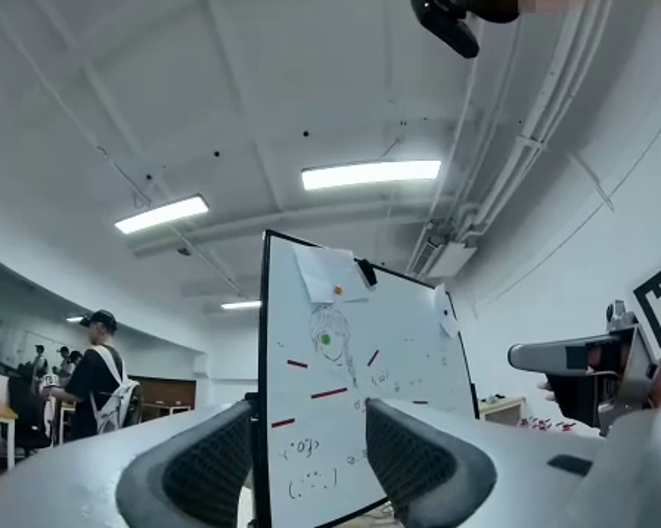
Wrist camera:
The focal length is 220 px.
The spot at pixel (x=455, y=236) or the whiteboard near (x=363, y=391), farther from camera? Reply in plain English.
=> Between the spot at pixel (x=455, y=236) and the whiteboard near (x=363, y=391), the greater distance from the camera belongs to the spot at pixel (x=455, y=236).
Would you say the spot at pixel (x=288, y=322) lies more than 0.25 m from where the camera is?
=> Yes
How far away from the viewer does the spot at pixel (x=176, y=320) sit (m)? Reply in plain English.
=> The distance between the camera and the spot at pixel (x=176, y=320) comes out to 4.06 m.
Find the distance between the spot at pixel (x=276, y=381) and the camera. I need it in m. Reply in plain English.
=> The range from the camera to the spot at pixel (x=276, y=381) is 0.50 m.
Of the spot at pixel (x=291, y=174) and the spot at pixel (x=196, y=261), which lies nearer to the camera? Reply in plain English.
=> Comparing how far the spot at pixel (x=291, y=174) and the spot at pixel (x=196, y=261) are from the camera, the nearer is the spot at pixel (x=291, y=174).
